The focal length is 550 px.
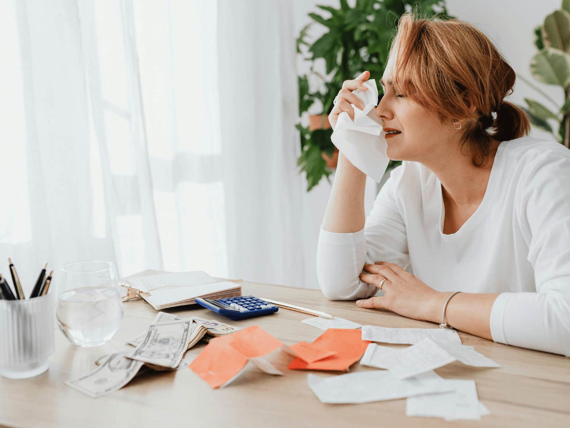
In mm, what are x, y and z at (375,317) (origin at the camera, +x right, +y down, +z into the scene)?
(189, 217, 1137)

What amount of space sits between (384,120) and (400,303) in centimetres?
46

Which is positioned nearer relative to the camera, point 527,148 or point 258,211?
point 527,148

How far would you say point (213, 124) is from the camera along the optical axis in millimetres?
2524

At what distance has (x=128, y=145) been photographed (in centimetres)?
197

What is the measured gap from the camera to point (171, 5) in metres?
2.29

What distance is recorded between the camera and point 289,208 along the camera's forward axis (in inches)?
124

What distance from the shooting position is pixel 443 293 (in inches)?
43.3

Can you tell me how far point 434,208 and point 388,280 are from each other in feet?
0.98

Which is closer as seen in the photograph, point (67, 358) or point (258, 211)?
point (67, 358)

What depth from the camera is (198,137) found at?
7.99 feet

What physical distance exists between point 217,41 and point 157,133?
1.97 ft

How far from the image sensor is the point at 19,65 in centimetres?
155

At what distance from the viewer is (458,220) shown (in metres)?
1.39

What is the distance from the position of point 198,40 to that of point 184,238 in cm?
87

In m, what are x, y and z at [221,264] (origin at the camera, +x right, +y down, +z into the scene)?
(-0.30, 0.24, 2.61)

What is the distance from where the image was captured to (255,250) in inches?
113

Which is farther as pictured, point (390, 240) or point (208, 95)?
point (208, 95)

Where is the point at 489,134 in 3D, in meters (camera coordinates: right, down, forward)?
(0.52, -0.20, 1.37)

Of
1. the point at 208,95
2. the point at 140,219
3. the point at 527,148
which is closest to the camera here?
the point at 527,148

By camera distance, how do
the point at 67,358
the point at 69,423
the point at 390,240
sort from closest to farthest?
the point at 69,423, the point at 67,358, the point at 390,240

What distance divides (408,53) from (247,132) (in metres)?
1.57

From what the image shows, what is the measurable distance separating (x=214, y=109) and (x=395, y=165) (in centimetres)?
98
